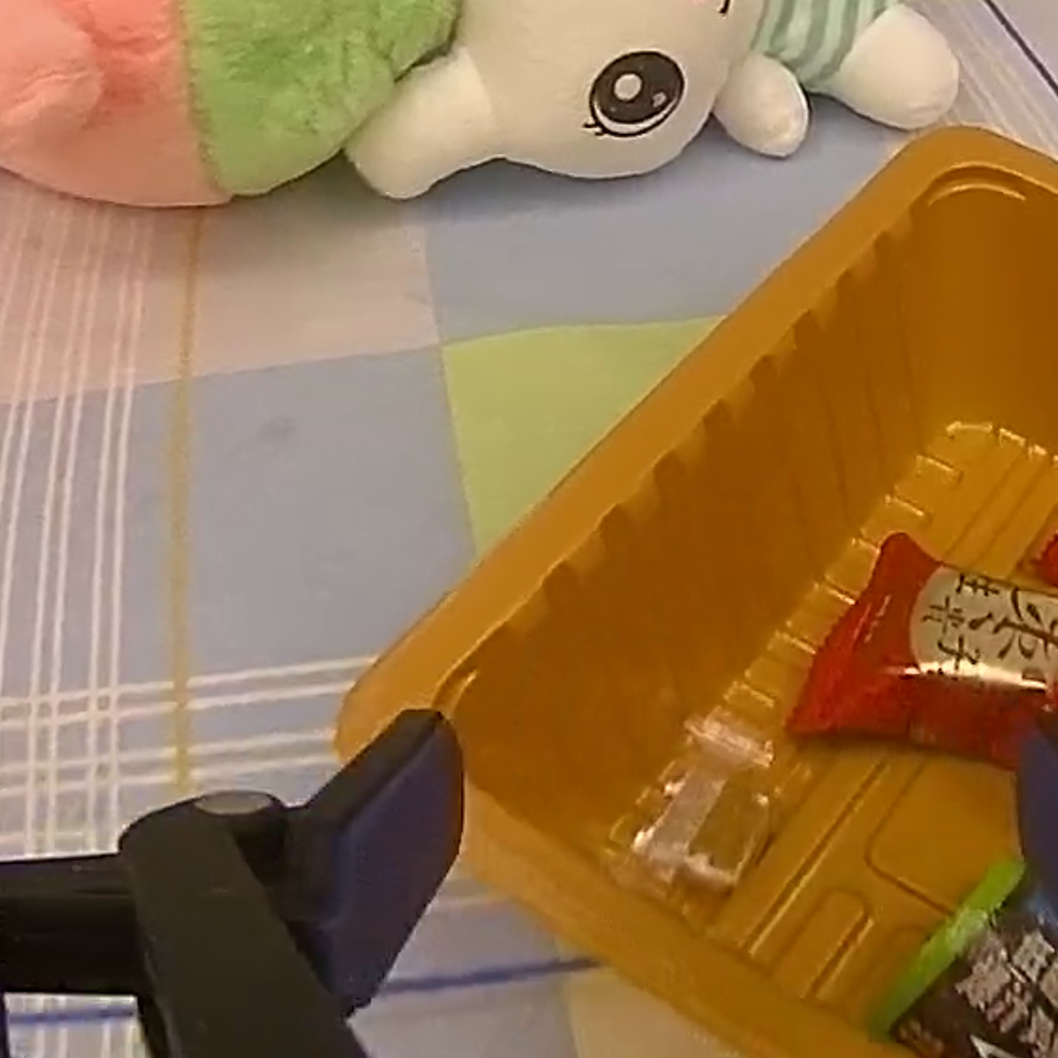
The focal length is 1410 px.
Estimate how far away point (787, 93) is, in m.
0.431
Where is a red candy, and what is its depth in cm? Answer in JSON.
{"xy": [940, 654], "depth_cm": 27.3}
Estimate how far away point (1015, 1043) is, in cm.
22.6
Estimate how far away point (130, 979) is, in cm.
8.6
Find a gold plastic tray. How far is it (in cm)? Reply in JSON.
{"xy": [1002, 332], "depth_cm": 34.1}
